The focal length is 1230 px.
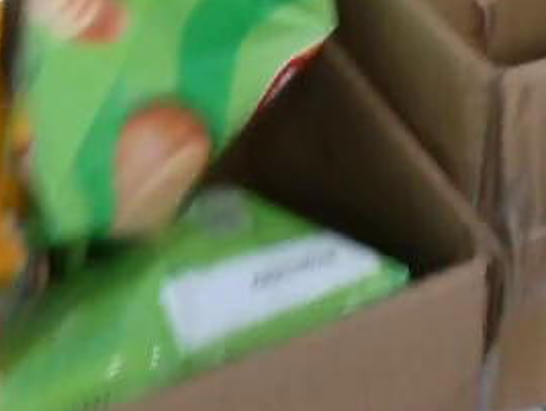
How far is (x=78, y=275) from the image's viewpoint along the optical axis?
372 millimetres

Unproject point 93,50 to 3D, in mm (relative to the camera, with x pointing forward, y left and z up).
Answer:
(346, 51, 44)

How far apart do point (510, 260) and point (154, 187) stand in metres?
0.119

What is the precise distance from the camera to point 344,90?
409mm

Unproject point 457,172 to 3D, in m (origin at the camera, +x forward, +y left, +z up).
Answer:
(0.379, -0.056, 0.010)

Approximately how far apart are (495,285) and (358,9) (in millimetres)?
104

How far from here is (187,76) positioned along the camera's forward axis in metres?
0.353

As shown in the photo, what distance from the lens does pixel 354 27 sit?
41.4cm

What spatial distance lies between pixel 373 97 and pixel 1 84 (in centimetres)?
12.9

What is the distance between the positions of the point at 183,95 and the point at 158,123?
1.2 cm

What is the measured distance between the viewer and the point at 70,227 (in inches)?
13.02

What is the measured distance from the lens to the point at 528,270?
40.7cm

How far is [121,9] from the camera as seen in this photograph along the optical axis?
0.353m

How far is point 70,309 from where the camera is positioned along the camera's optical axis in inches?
13.66

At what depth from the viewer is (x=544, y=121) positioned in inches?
14.04

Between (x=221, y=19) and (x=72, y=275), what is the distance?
9.0 centimetres

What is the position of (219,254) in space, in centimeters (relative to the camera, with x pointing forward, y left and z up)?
(35.4, 1.5, -1.4)

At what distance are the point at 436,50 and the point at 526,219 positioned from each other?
6.2cm
